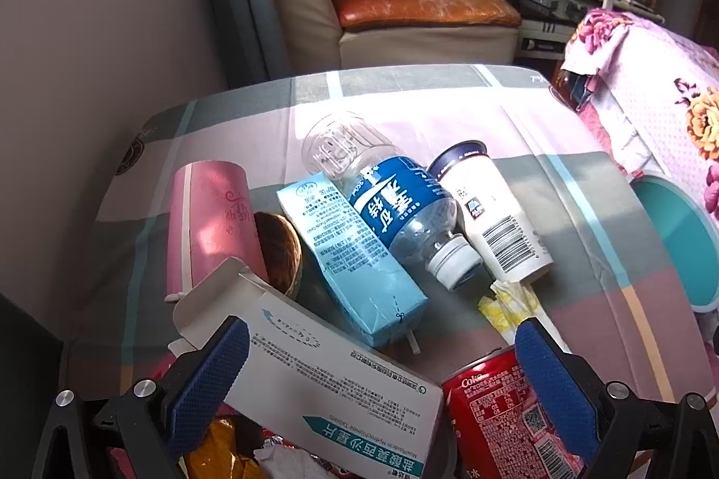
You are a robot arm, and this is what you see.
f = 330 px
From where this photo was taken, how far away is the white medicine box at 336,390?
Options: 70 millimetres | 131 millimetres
131 millimetres

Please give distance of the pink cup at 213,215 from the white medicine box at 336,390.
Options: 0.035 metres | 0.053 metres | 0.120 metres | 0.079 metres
0.120 metres

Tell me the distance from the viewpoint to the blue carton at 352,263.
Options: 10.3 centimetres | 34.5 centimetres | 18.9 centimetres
18.9 centimetres

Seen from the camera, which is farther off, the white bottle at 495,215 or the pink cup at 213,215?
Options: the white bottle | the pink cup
the white bottle

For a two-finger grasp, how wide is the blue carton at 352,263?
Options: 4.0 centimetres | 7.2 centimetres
4.0 centimetres

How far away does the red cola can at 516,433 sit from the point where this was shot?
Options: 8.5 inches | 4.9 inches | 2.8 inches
4.9 inches

